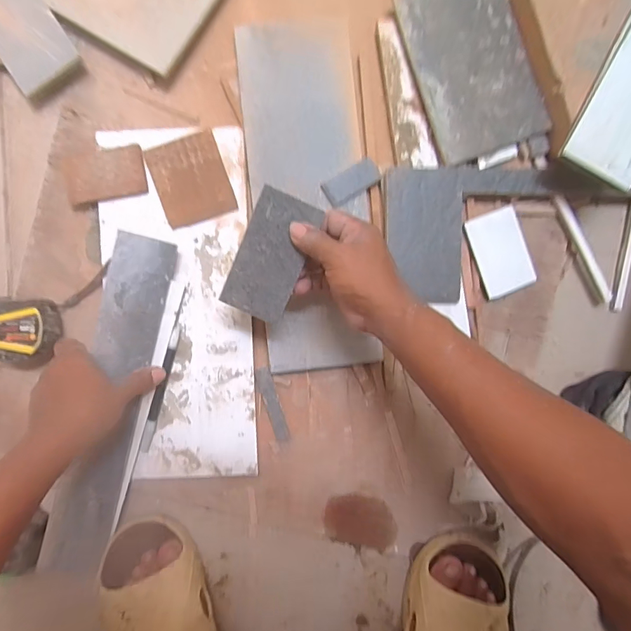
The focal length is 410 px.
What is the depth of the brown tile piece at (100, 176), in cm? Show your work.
Endpoints: (66, 184), (144, 166)
True size ~ 9.2 cm
Apparent size = sqrt((144 - 66)**2 + (184 - 166)**2) = 80 px
Distance = focal length * true size / apparent size = 410 * 9.2 / 80 = 47.1 cm
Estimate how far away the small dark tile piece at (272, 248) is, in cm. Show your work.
Endpoints: (294, 197), (244, 313)
True size ~ 12.2 cm
Apparent size = sqrt((294 - 244)**2 + (313 - 197)**2) = 126 px
Distance = focal length * true size / apparent size = 410 * 12.2 / 126 = 39.7 cm
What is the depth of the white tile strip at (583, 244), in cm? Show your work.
Endpoints: (556, 195), (609, 305)
True size ~ 14.3 cm
Apparent size = sqrt((609 - 556)**2 + (305 - 195)**2) = 122 px
Distance = focal length * true size / apparent size = 410 * 14.3 / 122 = 48.1 cm
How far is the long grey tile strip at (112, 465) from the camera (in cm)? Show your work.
Endpoints: (155, 239), (75, 573)
True size ~ 37.4 cm
Apparent size = sqrt((155 - 75)**2 + (573 - 239)**2) = 343 px
Distance = focal length * true size / apparent size = 410 * 37.4 / 343 = 44.7 cm
